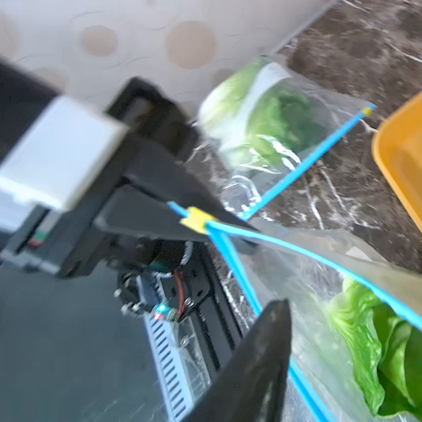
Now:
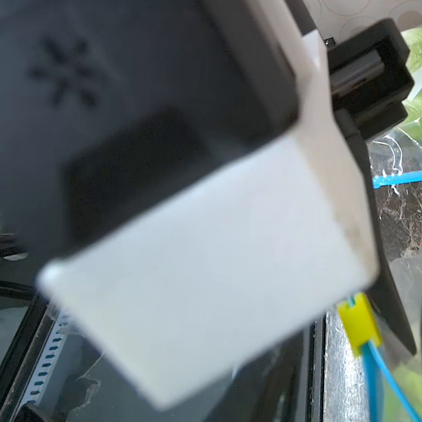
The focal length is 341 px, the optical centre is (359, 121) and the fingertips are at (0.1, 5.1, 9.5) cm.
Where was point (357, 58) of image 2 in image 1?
[126, 107]
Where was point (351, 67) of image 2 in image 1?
[128, 113]
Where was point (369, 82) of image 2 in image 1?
[148, 116]
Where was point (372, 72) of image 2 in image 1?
[143, 109]
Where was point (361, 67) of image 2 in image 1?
[134, 111]
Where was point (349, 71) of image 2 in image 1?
[129, 117]
